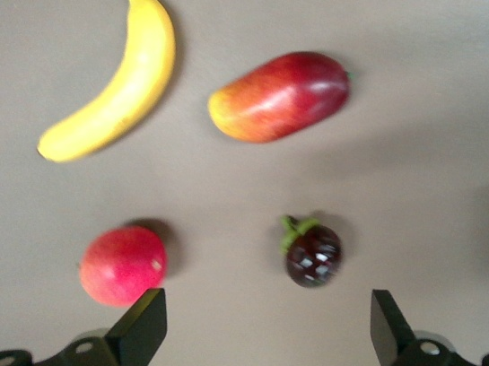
the small dark fruit at x=312, y=256 aperture needed: 0.06 m.
distance camera to the small dark fruit at x=312, y=256: 0.32 m.
range the small dark fruit at x=312, y=256 to the pinkish-red round fruit at x=124, y=265: 0.17 m.
